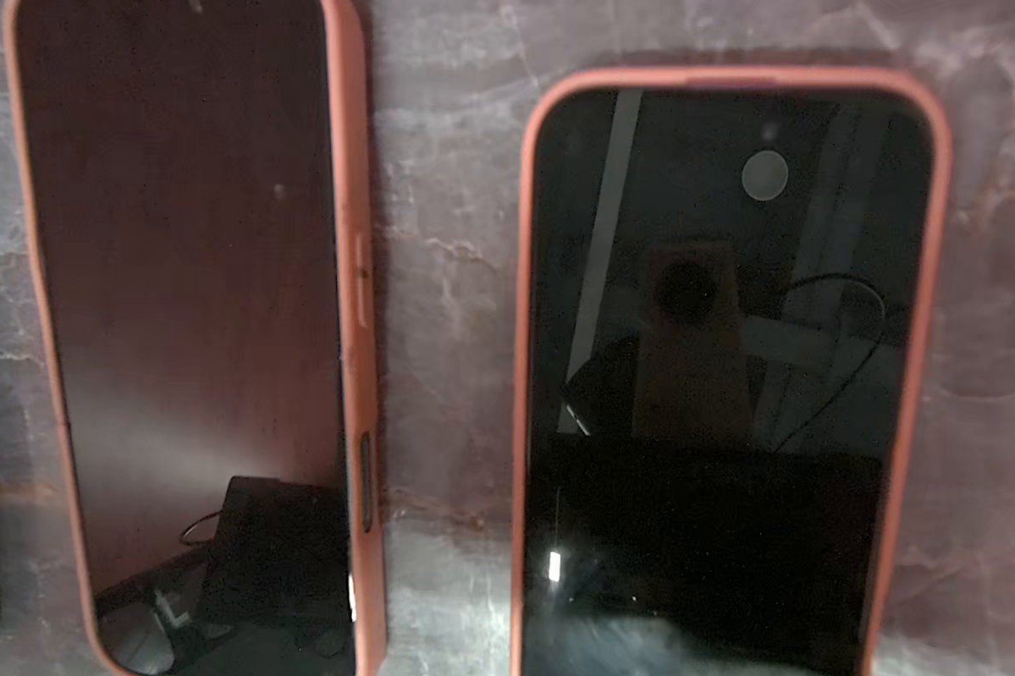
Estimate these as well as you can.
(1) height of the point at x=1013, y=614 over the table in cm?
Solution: 0.0 cm
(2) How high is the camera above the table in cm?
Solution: 12.1 cm
